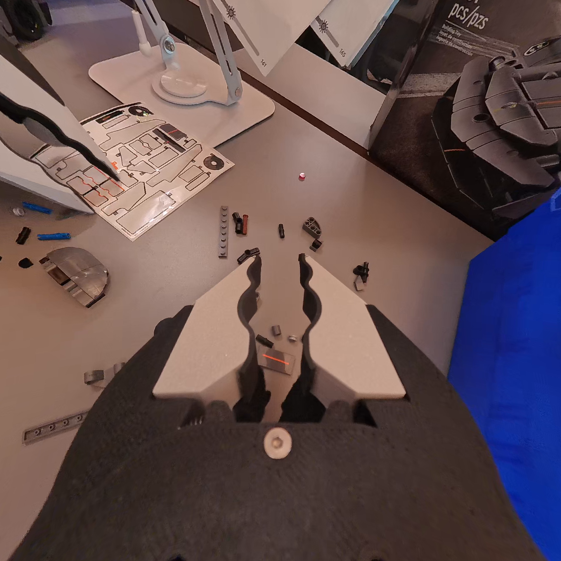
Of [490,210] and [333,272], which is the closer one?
[333,272]

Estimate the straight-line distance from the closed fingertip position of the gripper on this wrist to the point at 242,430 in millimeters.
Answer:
112

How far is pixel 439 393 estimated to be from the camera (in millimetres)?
63

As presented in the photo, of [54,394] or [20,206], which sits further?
[20,206]

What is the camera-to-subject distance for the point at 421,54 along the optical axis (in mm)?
236

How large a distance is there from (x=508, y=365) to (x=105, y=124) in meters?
0.456

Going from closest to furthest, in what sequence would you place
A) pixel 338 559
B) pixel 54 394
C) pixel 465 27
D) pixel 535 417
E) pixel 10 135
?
1. pixel 338 559
2. pixel 535 417
3. pixel 54 394
4. pixel 465 27
5. pixel 10 135

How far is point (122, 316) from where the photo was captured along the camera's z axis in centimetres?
19.9

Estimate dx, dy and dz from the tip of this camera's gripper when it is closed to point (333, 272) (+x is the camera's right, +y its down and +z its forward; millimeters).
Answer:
(55, 6, 95)

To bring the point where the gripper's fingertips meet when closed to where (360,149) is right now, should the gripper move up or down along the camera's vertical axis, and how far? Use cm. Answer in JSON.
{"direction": "up", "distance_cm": 17.7}

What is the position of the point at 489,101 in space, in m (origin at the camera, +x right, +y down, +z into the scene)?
(0.201, -0.172, 0.226)

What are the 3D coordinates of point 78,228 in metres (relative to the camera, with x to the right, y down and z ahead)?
(-0.195, -0.051, 0.228)

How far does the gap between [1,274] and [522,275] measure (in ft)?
1.404

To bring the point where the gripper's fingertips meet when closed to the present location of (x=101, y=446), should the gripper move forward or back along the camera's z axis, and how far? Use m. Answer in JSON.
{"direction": "back", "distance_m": 0.101}

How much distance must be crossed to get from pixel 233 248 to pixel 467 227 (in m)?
0.297

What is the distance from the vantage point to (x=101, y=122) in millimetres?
283

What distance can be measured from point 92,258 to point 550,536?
1.078 ft

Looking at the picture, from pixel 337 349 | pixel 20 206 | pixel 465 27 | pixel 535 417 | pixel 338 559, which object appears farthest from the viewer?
pixel 20 206

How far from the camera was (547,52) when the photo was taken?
188mm

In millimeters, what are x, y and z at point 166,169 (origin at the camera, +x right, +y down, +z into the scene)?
(-132, -129, 275)

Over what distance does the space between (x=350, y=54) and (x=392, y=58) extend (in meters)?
1.084

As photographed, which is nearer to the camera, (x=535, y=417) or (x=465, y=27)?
(x=535, y=417)

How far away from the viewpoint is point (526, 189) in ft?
0.814

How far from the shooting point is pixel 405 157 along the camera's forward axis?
308 mm

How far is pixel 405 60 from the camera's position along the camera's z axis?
0.282 meters

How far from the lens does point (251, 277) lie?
11.4cm

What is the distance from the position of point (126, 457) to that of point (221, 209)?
0.240m
